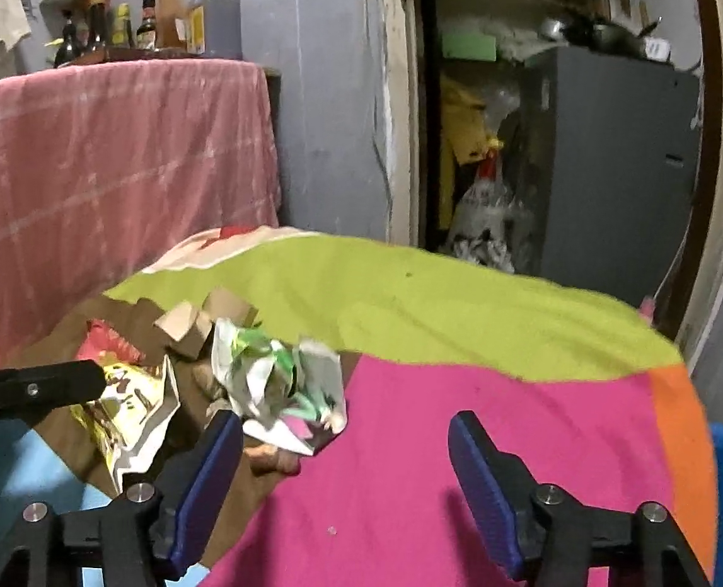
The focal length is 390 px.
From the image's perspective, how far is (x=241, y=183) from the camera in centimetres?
57.9

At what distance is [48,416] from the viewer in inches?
6.40

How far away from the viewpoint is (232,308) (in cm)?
24.0

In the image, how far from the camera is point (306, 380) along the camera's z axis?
0.180 meters

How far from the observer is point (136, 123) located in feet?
1.181

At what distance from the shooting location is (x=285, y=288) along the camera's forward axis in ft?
0.979

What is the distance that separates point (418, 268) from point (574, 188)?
2.763 feet

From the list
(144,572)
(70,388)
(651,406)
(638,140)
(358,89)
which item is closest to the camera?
(144,572)

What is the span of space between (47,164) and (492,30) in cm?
189.2

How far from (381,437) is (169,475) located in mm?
112

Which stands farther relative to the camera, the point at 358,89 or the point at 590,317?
the point at 358,89

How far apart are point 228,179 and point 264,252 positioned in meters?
0.259

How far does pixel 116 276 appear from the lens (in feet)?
1.237

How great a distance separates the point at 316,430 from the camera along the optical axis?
171 mm

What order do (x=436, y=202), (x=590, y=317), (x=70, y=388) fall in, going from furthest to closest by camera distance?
(x=436, y=202) > (x=590, y=317) > (x=70, y=388)

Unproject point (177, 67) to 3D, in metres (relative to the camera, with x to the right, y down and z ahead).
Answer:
(-0.233, -0.300, 0.401)

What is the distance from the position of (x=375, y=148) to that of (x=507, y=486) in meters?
0.693

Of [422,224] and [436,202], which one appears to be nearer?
[422,224]

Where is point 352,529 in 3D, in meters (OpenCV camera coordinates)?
(-0.003, 0.089, 0.127)

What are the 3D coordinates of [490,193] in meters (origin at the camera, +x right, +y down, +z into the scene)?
(0.531, -0.414, 1.502)

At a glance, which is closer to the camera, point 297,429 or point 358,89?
point 297,429

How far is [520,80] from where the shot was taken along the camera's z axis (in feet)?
4.759

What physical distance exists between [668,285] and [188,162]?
1.229 m
